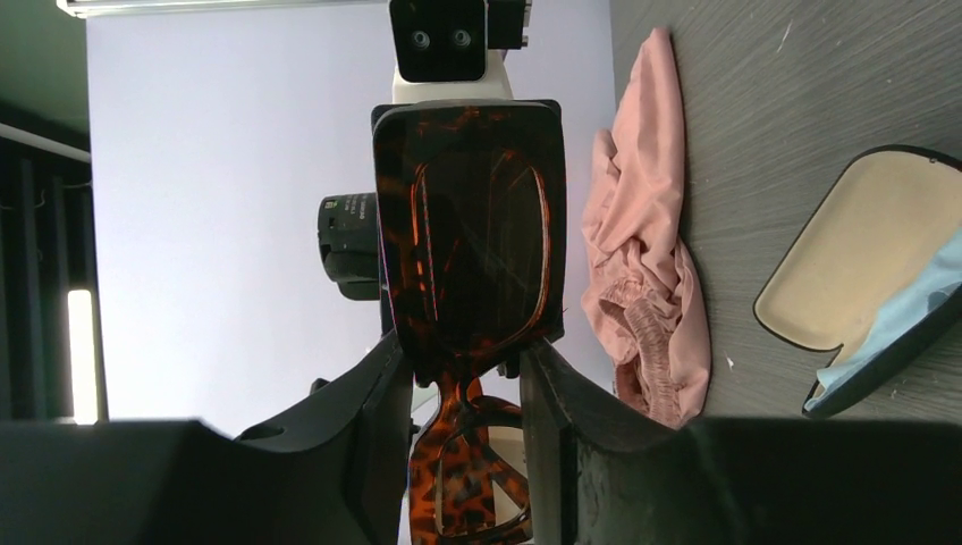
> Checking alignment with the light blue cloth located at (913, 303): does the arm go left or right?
right
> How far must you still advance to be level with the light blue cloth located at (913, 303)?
0.065 metres
